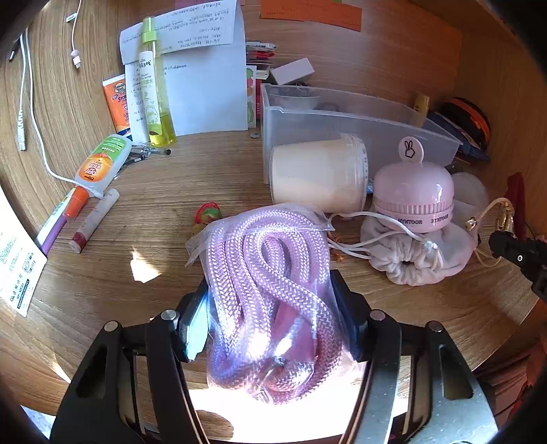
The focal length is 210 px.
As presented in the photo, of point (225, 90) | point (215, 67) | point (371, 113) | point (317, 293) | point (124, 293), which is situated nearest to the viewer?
point (317, 293)

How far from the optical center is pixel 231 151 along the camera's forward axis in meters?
0.262

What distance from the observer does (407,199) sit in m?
0.104

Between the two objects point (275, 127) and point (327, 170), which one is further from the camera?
point (275, 127)

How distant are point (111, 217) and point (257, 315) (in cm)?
18.8

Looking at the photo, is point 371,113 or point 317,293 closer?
point 317,293

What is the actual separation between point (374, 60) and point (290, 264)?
0.482 metres

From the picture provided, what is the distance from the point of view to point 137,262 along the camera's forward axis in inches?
5.39

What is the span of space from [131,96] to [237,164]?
0.806ft

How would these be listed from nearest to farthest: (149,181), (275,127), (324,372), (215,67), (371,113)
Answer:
(324,372)
(275,127)
(149,181)
(215,67)
(371,113)

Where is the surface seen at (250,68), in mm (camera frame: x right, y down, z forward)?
(-37, -239, 263)

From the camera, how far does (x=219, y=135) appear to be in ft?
1.000

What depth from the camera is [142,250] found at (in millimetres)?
145

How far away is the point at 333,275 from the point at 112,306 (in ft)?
0.492

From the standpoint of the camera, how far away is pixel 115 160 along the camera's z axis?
0.216 metres

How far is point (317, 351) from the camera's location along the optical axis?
0.261 ft

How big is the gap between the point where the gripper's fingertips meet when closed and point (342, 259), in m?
0.052

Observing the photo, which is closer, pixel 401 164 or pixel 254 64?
pixel 401 164

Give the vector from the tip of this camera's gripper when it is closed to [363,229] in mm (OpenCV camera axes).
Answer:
(66, -29, 14)

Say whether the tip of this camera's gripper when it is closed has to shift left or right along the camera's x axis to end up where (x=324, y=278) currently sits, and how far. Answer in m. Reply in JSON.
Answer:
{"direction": "right", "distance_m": 0.026}

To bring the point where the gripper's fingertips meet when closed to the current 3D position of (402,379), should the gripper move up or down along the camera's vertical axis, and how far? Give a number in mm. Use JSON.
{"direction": "down", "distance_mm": 59}

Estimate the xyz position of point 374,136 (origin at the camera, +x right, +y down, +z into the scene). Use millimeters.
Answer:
(98, -84, 178)

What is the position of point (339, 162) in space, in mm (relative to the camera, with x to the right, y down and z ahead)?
(44, -40, 133)

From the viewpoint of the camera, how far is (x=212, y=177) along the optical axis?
8.54 inches

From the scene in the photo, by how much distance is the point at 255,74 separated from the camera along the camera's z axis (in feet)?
0.893

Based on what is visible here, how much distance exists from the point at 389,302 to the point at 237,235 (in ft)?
0.354
